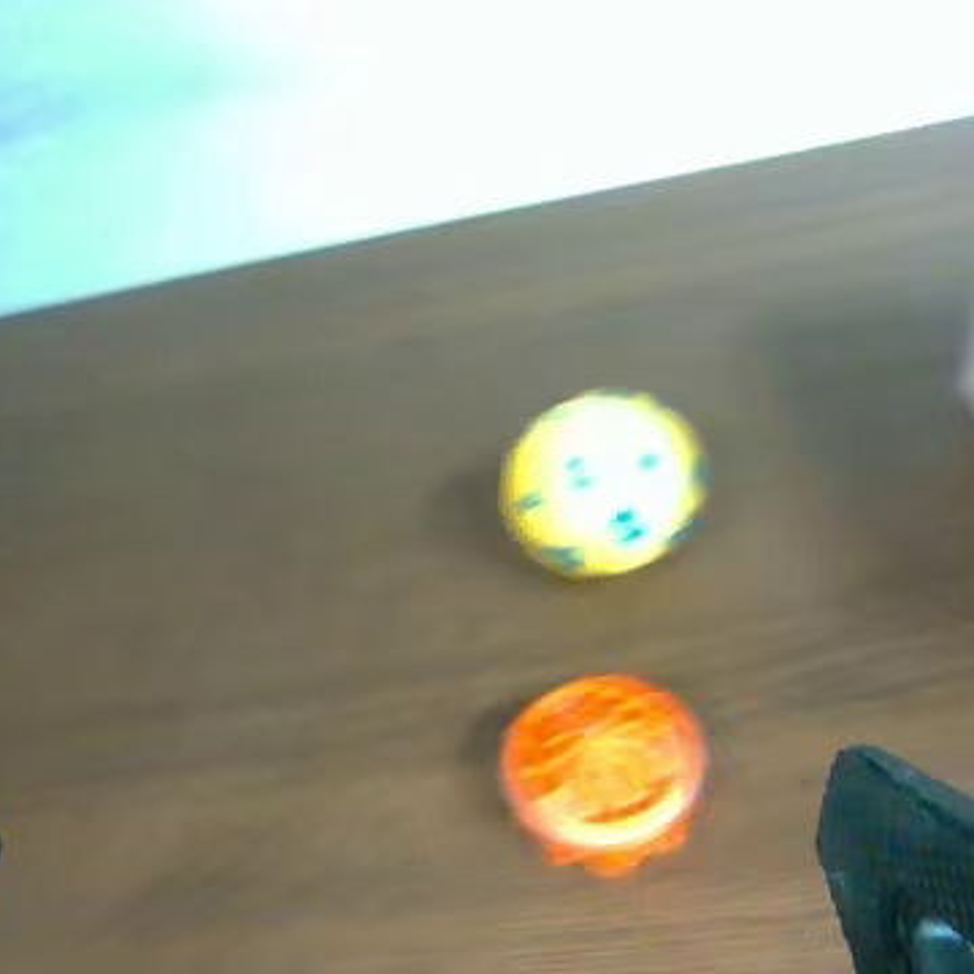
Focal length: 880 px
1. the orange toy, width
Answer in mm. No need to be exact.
About 56 mm
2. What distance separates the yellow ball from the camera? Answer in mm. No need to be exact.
About 290 mm
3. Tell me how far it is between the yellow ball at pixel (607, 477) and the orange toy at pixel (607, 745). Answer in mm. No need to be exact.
About 88 mm
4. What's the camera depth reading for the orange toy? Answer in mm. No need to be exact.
About 245 mm
